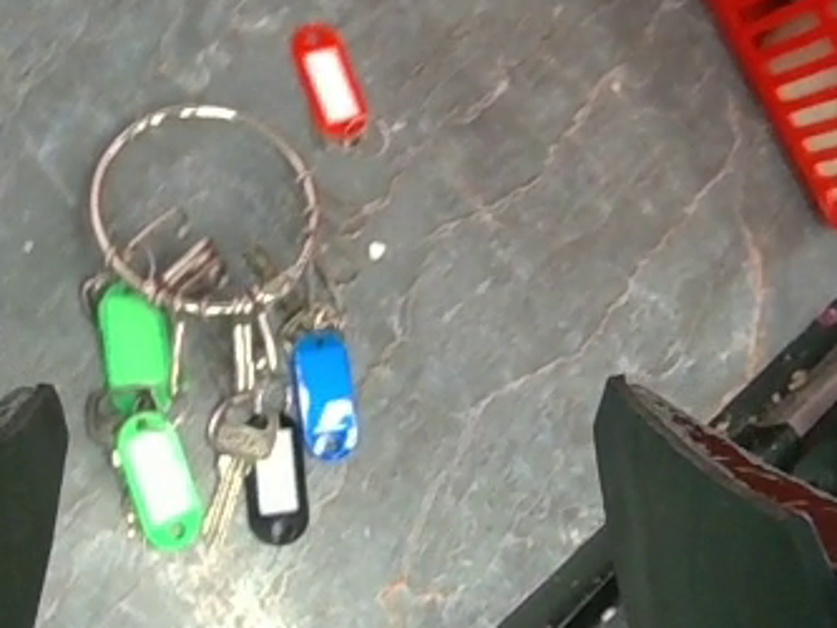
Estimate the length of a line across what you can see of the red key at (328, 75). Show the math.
Real size ≈ 5.1 cm
Edge pixels: (312, 23), (350, 141)
Size in pixels = √((350 − 312)² + (141 − 23)²) = 124 px
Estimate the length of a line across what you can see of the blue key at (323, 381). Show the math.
Real size ≈ 5.0 cm
Edge pixels: (317, 330), (333, 462)
Size in pixels = √((333 − 317)² + (462 − 330)²) = 133 px
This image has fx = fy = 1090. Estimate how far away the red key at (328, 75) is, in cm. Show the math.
Distance = focal length × real size ÷ size in pixels = 1090 × 5.1 ÷ 124 = 44.8 cm
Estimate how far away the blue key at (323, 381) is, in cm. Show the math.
Distance = focal length × real size ÷ size in pixels = 1090 × 5.0 ÷ 133 = 41.0 cm
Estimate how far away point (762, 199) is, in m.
0.537
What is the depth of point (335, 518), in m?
0.405
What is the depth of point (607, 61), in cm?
51.0
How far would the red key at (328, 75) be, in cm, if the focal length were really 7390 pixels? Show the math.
Distance = focal length × real size ÷ size in pixels = 7390 × 5.1 ÷ 124 = 303.9 cm
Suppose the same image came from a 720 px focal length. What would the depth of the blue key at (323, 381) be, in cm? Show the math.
Distance = focal length × real size ÷ size in pixels = 720 × 5.0 ÷ 133 = 27.1 cm
